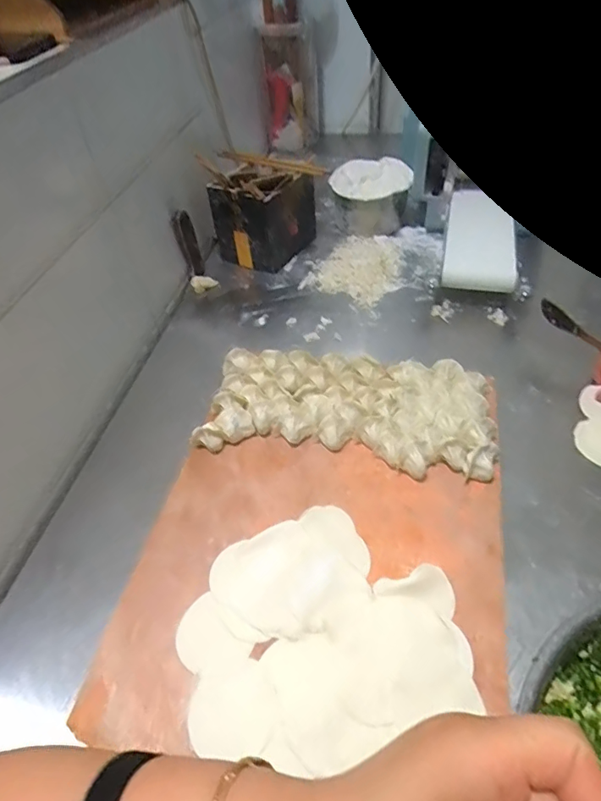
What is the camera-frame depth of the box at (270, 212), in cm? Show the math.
Opposite edges: (206, 170), (326, 170)
True size across the line of sight ≈ 21.2 cm
Size in the image = 326 - 206 = 120 px
Focal length ≈ 490 px
Distance from the camera = focal length × true size / size in the image = 490 × 21.2 / 120 = 86.6 cm
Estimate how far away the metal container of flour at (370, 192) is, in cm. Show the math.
Opposite edges: (328, 183), (412, 183)
True size across the line of sight ≈ 15.7 cm
Size in the image = 412 - 328 = 84 px
Distance from the camera = focal length × true size / size in the image = 490 × 15.7 / 84 = 91.6 cm
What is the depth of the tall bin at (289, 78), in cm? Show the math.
Opposite edges: (286, 24), (296, 152)
True size across the line of sight ≈ 29.7 cm
Size in the image = √((296 - 286)² + (152 - 24)²) = 128 px
Distance from the camera = focal length × true size / size in the image = 490 × 29.7 / 128 = 113.7 cm
